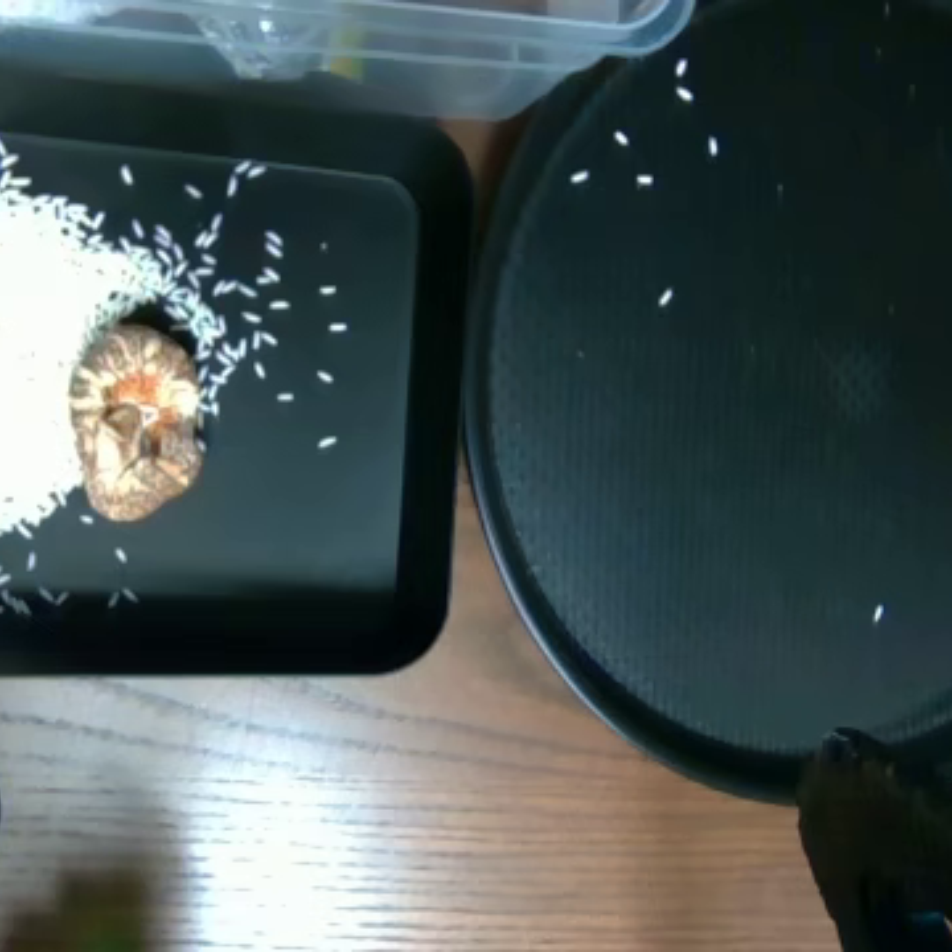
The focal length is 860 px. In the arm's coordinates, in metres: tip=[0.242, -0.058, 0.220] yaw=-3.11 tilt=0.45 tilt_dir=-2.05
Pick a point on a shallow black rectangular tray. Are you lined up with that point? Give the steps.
Shallow black rectangular tray: at (284, 569)
Going straight down, the gripper lands at: (256, 524)
Error right in the picture ≈ 0.010 m
Error up in the picture ≈ -0.017 m
Picture right, in the arm's axes = (cos(yaw), sin(yaw)) = (cos(-3.11), sin(-3.11)) = (-1.000, -0.032)
Picture up, in the arm's axes = (-sin(yaw), cos(yaw)) = (0.032, -1.000)
Move = error right · picture right + error up · picture up = 0.010 · (-1.000, -0.032) + (-0.017) · (0.032, -1.000) = (-0.011, 0.017) m
New position = tip + move = (0.242, -0.058) + (-0.011, 0.017) = (0.231, -0.041) m
Distance to move = √((-0.011)² + 0.017²) = 0.02025 m
Lined up (within 0.02 m)? 0.02025 ≥ 0.02, so no
